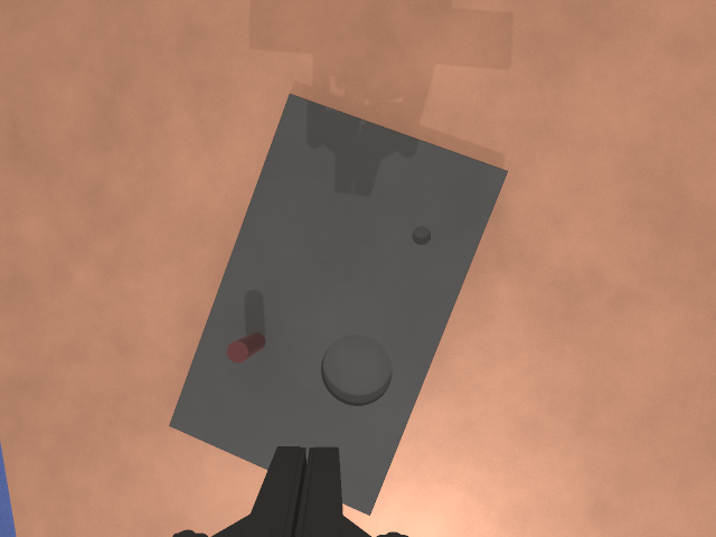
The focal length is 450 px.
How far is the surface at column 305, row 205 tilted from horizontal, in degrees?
roughly 0 degrees
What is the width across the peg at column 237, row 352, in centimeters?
roughly 1.1cm
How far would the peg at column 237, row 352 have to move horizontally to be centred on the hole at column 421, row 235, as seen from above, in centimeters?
roughly 10.5cm
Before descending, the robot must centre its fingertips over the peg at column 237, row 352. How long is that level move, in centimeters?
roughly 5.5cm
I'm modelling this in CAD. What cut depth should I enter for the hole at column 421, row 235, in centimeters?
roughly 0.4cm
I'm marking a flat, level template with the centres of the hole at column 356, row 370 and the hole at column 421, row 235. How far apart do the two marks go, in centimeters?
roughly 7.8cm
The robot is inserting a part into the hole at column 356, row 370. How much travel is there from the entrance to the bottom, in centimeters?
roughly 0.5cm
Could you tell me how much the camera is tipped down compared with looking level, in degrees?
roughly 83 degrees
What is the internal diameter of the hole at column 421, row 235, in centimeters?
roughly 1.0cm
